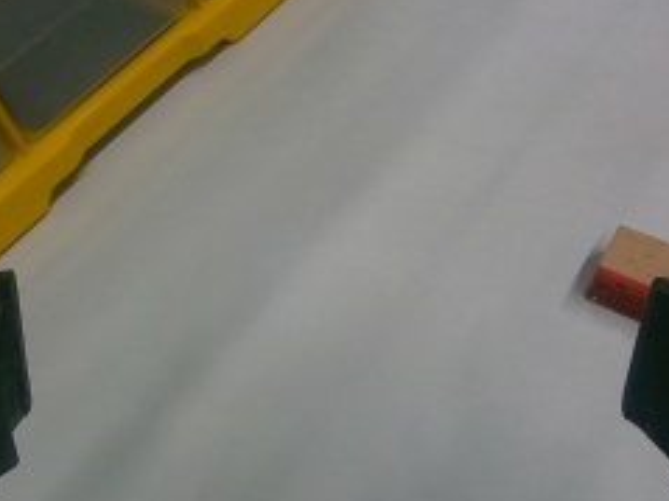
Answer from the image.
the spot at (37, 60) depth (millimeters):
247
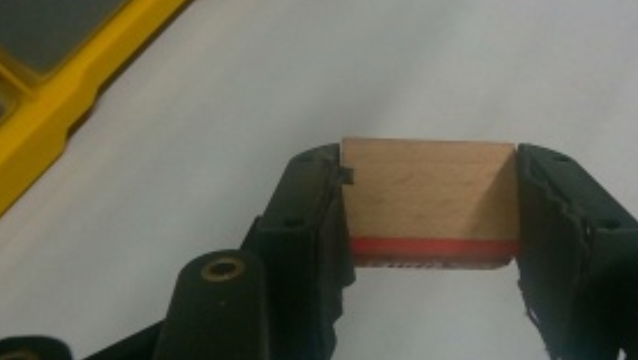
the block at (428, 197) depth (millimeters):
100
